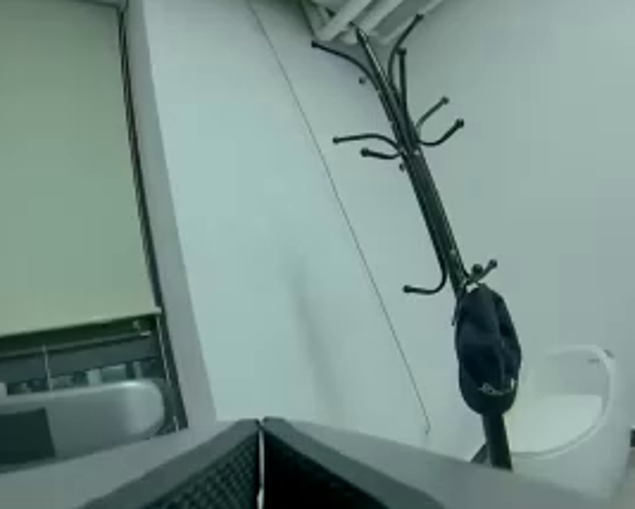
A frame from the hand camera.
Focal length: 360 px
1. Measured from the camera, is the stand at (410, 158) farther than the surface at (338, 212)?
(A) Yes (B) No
B
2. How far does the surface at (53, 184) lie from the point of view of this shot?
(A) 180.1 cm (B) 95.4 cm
B
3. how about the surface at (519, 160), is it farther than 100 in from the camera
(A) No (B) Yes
A
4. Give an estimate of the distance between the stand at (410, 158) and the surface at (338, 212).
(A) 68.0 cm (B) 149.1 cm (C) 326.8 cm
A
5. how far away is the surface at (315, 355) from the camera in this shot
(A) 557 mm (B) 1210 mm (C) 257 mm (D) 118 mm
B
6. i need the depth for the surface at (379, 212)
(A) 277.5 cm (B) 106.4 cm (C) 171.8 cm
C
